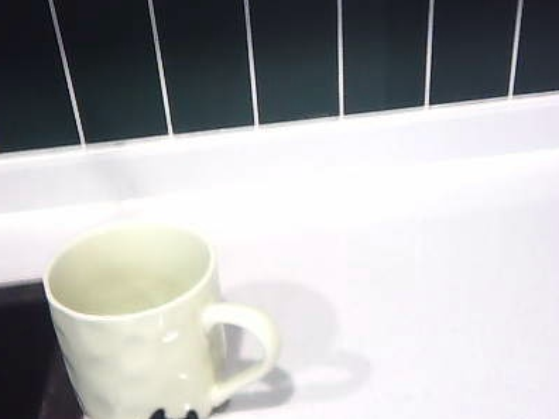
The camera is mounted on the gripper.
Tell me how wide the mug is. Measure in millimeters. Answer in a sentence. For the mug, the width is 95 mm.
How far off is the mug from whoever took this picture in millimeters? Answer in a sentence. Seen from the camera, the mug lies at a depth of 313 mm.
